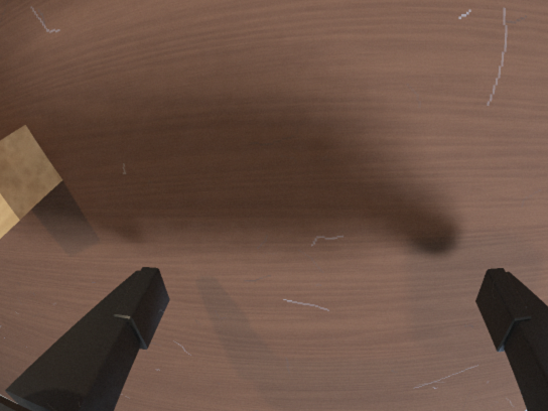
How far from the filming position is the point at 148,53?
89mm

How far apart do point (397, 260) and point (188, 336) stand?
11.0cm

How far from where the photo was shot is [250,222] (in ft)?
0.381

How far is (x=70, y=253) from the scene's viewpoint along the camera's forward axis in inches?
5.67

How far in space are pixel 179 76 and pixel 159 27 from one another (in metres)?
0.015

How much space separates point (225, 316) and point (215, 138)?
0.276 feet

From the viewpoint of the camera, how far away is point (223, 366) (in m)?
0.176

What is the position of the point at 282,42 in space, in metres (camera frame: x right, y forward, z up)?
(0.002, 0.083, 0.042)

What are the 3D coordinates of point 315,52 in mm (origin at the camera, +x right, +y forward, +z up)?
(10, 83, 39)

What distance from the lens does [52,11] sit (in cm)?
8.3

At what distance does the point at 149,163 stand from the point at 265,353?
107mm

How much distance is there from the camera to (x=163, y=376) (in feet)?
0.650

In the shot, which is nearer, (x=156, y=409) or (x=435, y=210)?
(x=435, y=210)

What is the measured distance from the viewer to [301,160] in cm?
10.1

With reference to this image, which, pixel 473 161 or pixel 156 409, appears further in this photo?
pixel 156 409

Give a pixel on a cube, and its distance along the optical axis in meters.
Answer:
(8, 180), 0.097 meters

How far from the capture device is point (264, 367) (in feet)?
0.556
